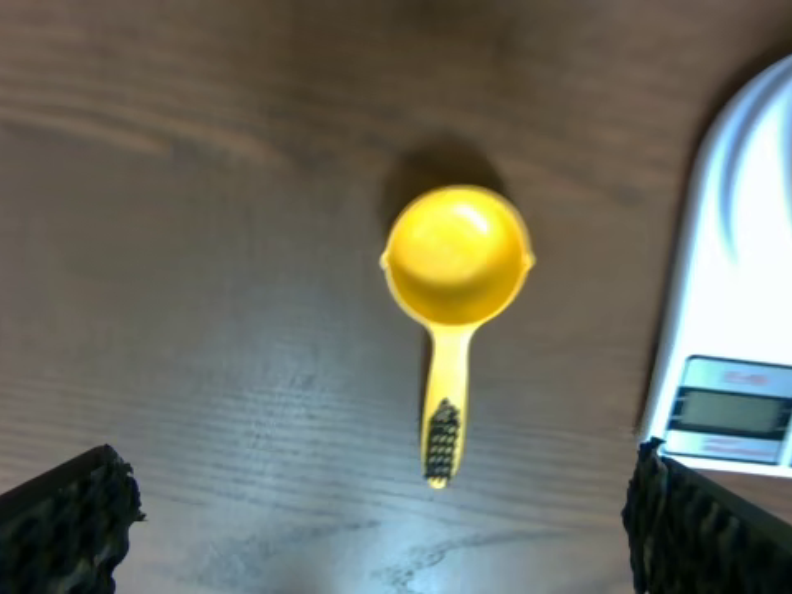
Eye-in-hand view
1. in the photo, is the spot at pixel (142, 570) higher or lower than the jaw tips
Lower.
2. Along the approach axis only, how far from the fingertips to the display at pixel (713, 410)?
14.8 cm.
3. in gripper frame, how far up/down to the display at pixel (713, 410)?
Down by 9.9 cm.
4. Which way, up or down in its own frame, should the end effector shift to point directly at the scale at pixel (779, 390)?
Down.
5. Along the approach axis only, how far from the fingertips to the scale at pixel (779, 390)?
15.1 cm.
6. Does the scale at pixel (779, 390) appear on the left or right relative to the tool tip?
Right.
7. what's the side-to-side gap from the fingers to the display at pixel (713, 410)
Right by 16.7 cm.
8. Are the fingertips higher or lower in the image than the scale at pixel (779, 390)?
Lower.
